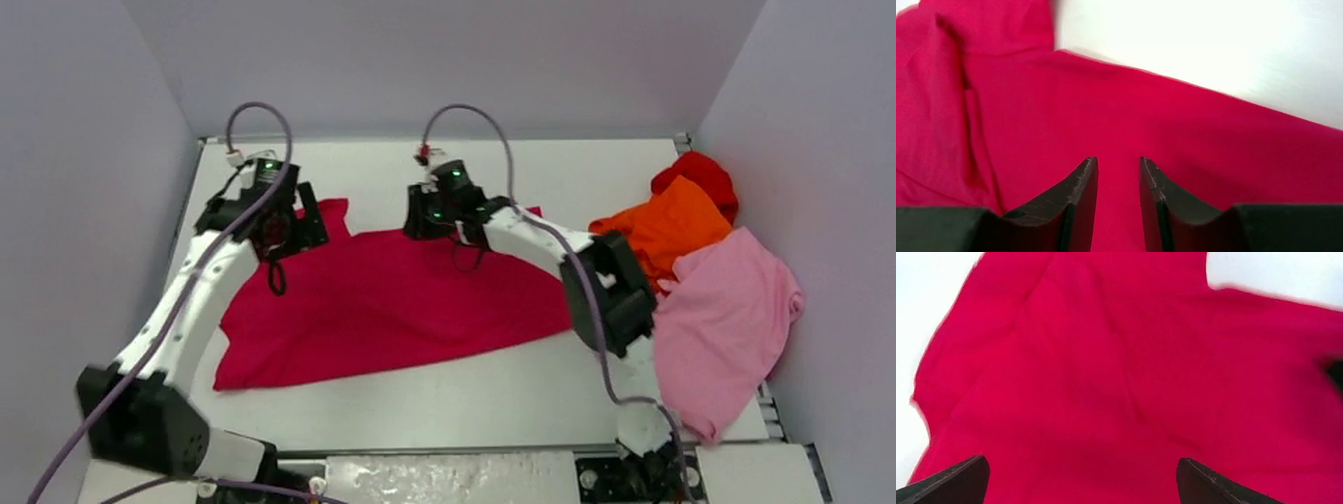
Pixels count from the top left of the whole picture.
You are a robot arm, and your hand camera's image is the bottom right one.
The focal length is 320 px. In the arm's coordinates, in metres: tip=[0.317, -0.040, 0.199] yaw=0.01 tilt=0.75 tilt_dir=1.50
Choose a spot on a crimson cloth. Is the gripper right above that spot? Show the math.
Crimson cloth: at (1105, 388)
Going straight down, the gripper lands at: (1075, 418)
Error right in the picture ~ 0.030 m
Error up in the picture ~ 0.031 m
Picture right, in the arm's axes = (cos(yaw), sin(yaw)) = (cos(0.01), sin(0.01)) = (1.000, 0.010)
Picture up, in the arm's axes = (-sin(yaw), cos(yaw)) = (-0.010, 1.000)
Move = error right * picture right + error up * picture up = 0.030 * (1.000, 0.010) + 0.031 * (-0.010, 1.000) = (0.030, 0.031) m
New position = tip + move = (0.317, -0.040) + (0.030, 0.031) = (0.347, -0.009) m
Length of the move = sqrt(0.030**2 + 0.031**2) = 0.043 m
Lined up (within 0.02 m)? 0.043 >= 0.02, so no
